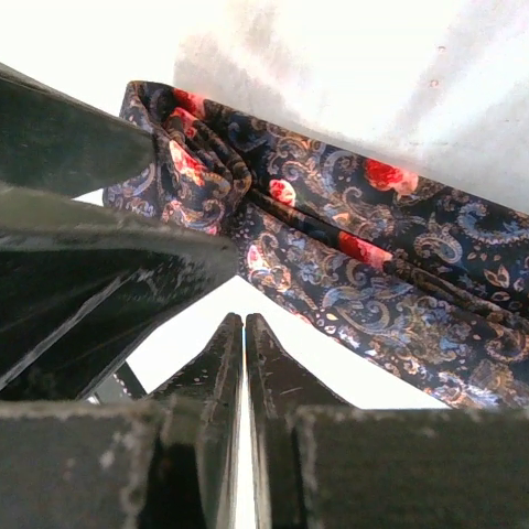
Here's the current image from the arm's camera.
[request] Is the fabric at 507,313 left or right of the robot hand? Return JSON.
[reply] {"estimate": "right"}
